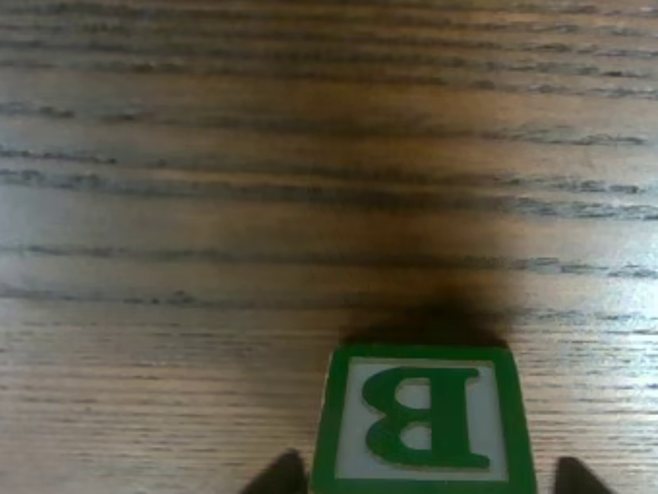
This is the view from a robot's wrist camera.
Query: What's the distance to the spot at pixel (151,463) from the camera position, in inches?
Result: Somewhere near 5.0 inches.
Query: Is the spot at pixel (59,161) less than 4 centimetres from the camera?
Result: No
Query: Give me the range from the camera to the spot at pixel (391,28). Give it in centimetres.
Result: Its depth is about 7.6 centimetres.
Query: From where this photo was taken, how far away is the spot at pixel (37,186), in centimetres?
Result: Its depth is about 9.5 centimetres.
